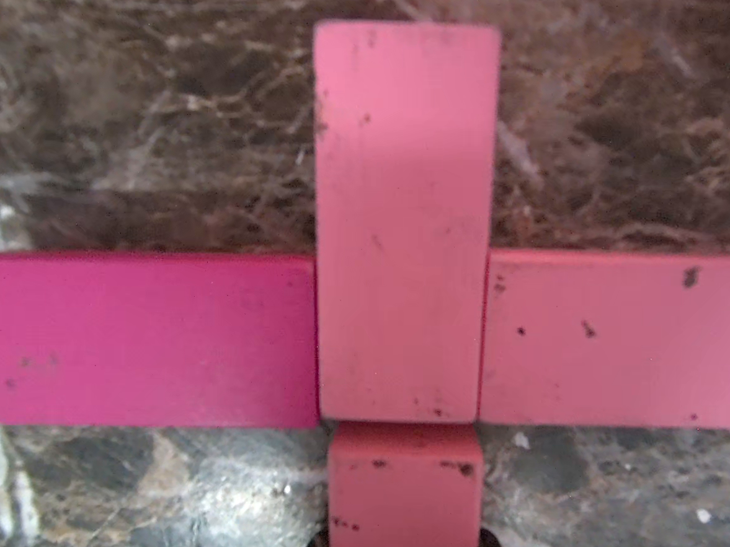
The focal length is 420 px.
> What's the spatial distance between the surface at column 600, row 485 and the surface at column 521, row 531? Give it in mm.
20 millimeters
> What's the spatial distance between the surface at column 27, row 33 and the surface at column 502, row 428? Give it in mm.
116 millimeters
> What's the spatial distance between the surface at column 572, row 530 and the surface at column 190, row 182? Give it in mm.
108 millimeters
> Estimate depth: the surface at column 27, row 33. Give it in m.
0.086 meters
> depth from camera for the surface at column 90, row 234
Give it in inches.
3.5 inches
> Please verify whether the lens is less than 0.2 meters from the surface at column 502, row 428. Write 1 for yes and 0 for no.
1
